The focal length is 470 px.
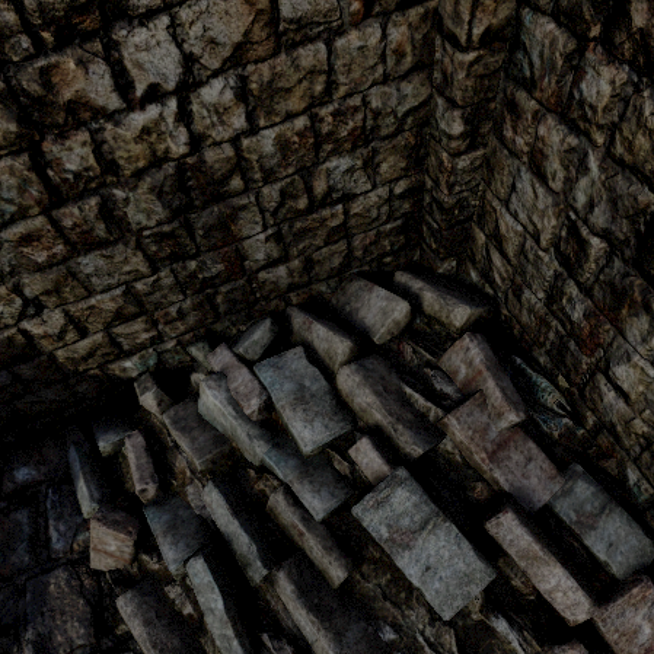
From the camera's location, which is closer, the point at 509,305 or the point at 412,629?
the point at 412,629

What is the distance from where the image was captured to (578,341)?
3.44 meters

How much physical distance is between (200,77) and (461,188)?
85.3 inches

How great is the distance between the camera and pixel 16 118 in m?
2.83

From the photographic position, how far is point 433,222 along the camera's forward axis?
441cm

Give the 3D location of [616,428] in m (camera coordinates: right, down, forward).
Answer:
(2.06, 0.75, 3.38)

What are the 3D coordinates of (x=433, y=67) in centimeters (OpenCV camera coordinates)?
(75, -182, 357)

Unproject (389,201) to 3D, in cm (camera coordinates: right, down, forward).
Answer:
(55, -109, 432)

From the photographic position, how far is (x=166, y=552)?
11.2ft

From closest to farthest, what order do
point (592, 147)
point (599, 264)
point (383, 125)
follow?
point (592, 147)
point (599, 264)
point (383, 125)

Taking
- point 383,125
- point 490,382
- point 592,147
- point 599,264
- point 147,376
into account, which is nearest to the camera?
point 592,147

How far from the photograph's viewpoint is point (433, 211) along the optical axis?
4346 mm

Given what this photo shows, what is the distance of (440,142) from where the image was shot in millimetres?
3828

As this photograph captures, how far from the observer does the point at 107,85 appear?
9.48ft

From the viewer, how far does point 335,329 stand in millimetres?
4114

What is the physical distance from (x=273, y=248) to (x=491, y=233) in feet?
6.16

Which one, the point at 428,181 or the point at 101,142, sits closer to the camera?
the point at 101,142

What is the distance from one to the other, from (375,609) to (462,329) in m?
2.34

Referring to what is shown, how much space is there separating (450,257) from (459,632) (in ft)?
10.4

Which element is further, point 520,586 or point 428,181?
point 428,181

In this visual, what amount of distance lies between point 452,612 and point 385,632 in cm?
49

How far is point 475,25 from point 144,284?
3.03 meters

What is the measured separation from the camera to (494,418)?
345cm
